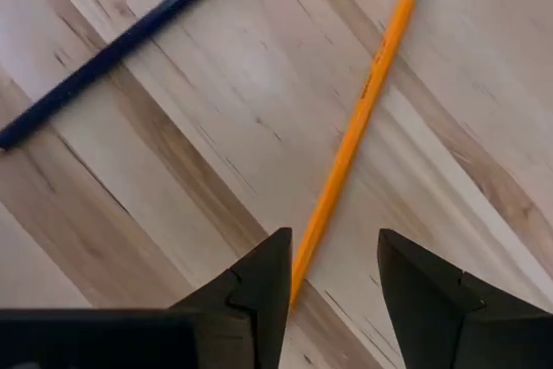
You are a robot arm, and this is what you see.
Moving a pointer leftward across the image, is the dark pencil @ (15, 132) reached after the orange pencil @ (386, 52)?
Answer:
Yes.
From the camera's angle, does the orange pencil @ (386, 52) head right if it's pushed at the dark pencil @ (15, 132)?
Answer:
No.
